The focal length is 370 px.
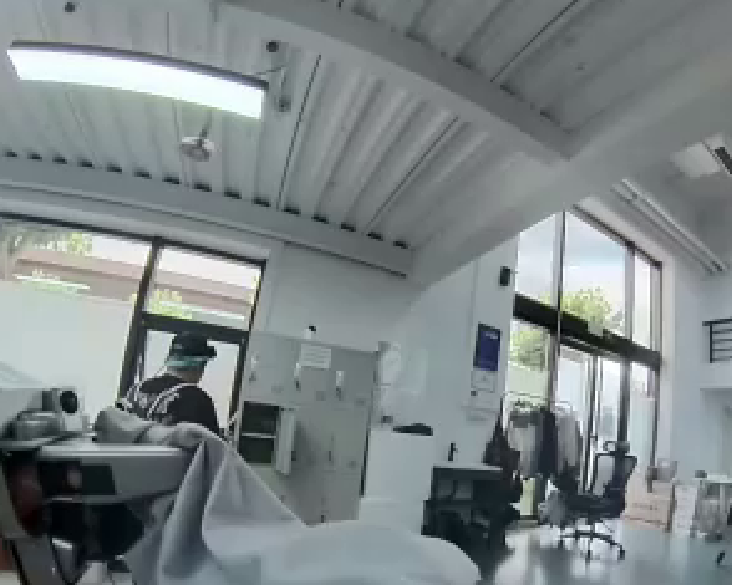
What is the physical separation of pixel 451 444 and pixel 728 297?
6244 mm

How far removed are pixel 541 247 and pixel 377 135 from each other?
3276 millimetres

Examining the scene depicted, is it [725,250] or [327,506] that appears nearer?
[327,506]

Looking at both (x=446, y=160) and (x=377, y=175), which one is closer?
(x=446, y=160)

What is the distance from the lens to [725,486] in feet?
10.377

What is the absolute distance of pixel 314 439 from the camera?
2.506 m

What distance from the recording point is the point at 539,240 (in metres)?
4.657

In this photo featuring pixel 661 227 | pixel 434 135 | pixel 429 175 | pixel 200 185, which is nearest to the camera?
pixel 434 135

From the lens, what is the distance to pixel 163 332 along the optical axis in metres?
3.115

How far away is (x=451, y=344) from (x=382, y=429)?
4.088 ft

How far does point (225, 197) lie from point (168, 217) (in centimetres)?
47.2

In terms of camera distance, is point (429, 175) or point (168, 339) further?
point (168, 339)

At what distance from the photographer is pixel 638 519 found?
3.539 meters

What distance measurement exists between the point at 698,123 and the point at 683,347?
225.87 inches

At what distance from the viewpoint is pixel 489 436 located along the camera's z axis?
3365 mm

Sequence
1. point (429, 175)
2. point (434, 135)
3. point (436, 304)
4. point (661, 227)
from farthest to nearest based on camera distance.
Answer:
point (661, 227)
point (436, 304)
point (429, 175)
point (434, 135)

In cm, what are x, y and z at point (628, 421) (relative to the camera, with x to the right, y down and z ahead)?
(395.1, 182.2, 448.2)

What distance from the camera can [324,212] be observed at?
3214mm

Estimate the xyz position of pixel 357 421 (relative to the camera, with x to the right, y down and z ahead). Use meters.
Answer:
(-0.088, 0.920, 2.621)

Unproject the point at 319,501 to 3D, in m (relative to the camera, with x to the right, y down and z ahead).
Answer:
(-0.384, 1.422, 2.379)

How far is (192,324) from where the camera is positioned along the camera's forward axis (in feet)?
10.418

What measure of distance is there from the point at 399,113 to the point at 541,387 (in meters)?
3.515

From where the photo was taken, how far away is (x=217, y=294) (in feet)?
10.937
